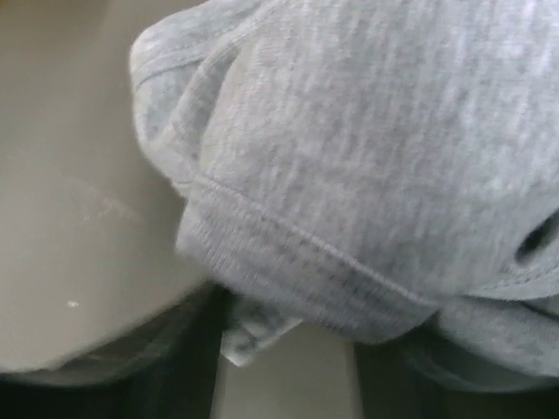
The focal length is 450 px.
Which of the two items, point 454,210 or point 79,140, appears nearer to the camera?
point 454,210

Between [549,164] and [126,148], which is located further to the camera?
[126,148]

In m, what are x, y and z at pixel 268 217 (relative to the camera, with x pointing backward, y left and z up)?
(-0.074, 0.002, -0.001)

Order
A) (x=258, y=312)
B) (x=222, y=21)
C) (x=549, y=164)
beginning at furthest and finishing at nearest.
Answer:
1. (x=258, y=312)
2. (x=222, y=21)
3. (x=549, y=164)

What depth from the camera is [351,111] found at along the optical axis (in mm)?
72

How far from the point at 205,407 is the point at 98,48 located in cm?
13.5

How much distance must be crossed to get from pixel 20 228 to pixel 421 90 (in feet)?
0.540

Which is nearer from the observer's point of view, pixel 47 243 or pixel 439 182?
pixel 439 182

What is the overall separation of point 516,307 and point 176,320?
84 millimetres

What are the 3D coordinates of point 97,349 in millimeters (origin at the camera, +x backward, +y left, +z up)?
(-84, 34, -26)

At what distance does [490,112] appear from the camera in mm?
66

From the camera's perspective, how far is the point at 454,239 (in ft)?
0.225

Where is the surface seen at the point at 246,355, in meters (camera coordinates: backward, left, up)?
(-0.150, 0.011, -0.049)

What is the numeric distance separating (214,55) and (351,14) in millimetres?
41

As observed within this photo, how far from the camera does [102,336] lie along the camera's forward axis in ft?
0.551

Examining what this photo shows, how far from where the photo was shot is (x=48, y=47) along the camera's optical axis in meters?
0.176

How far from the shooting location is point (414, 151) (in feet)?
0.225

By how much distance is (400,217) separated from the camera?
2.71 inches

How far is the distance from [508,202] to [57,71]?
0.170 m

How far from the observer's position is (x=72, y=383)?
0.193 feet

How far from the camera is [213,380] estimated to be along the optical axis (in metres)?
0.127

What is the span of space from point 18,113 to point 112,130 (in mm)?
41

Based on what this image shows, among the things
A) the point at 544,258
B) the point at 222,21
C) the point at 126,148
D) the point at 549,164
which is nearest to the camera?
the point at 549,164
